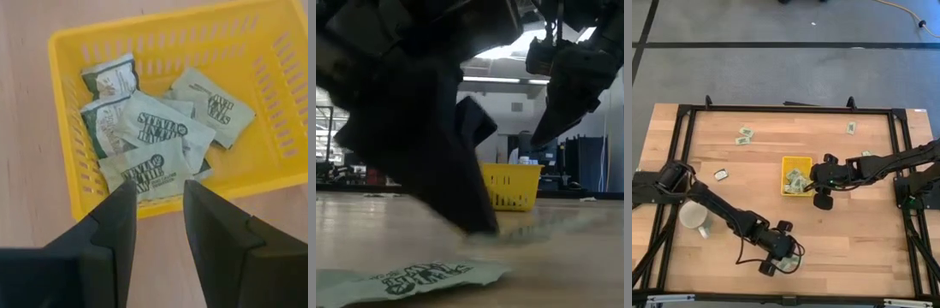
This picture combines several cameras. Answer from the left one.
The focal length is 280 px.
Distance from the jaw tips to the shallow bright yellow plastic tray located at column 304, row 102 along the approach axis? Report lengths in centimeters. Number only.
7.2
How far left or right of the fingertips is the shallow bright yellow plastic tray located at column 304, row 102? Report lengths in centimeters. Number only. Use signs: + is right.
+9.4
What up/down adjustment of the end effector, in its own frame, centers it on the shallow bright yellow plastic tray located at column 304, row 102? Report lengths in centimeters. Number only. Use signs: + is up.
+2.6
